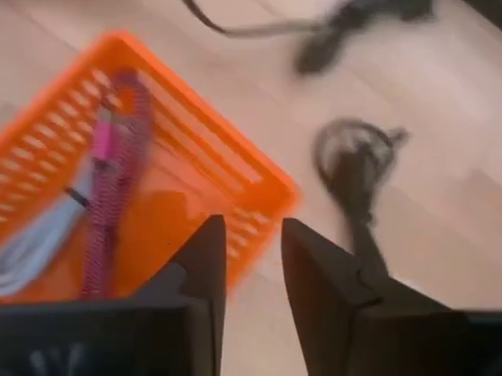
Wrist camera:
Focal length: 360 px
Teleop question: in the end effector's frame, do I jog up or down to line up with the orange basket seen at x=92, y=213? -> Down
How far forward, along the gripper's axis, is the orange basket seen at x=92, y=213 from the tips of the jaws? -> 6.4 cm
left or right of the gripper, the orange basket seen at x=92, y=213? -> Left
